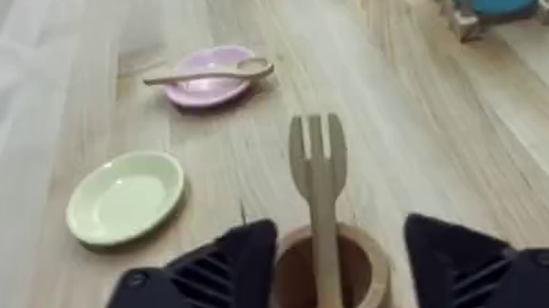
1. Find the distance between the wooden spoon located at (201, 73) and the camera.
About 16.1 in
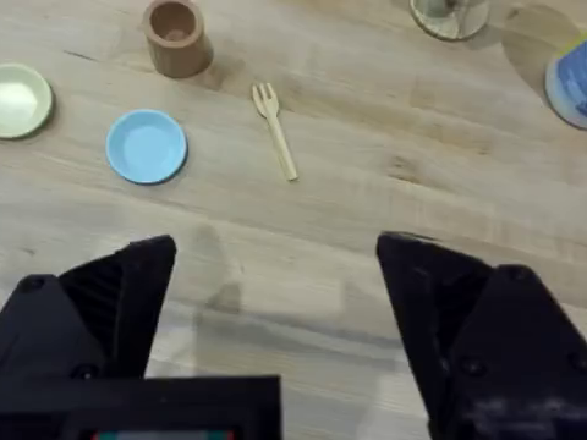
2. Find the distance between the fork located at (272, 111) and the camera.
About 18.9 in
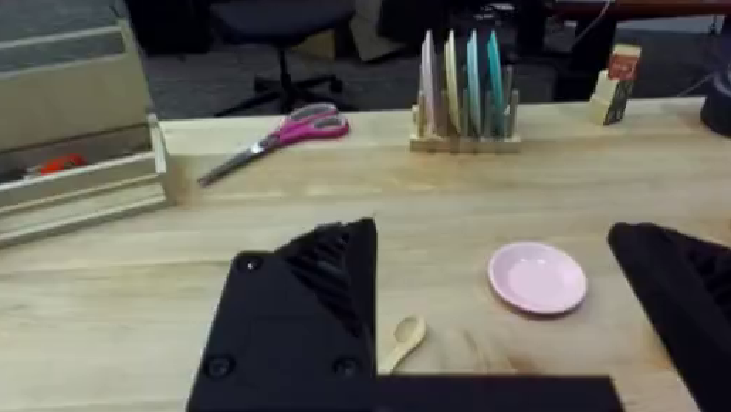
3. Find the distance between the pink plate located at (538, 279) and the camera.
About 17.0 in
